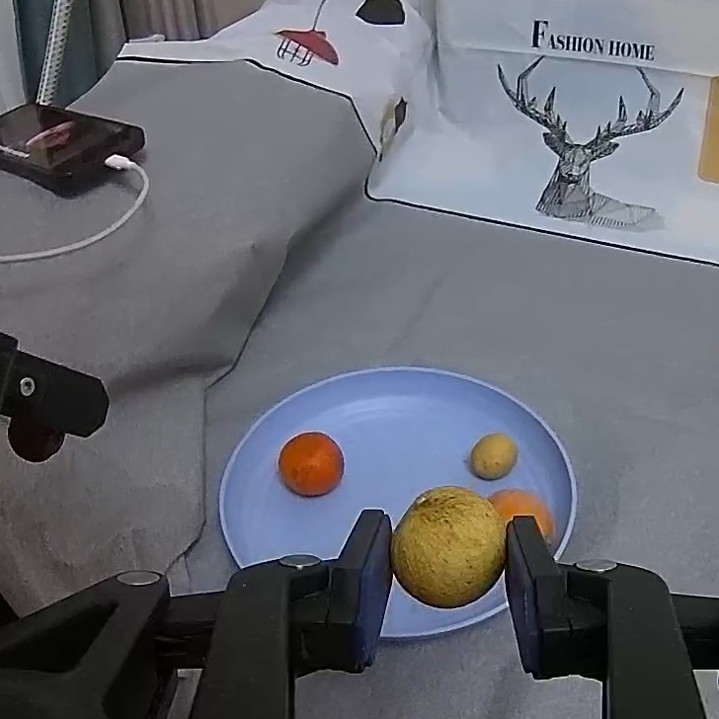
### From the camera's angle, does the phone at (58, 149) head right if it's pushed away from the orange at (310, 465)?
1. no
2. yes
1

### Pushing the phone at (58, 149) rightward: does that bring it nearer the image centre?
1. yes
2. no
1

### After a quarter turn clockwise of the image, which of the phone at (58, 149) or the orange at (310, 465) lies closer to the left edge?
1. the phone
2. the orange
2

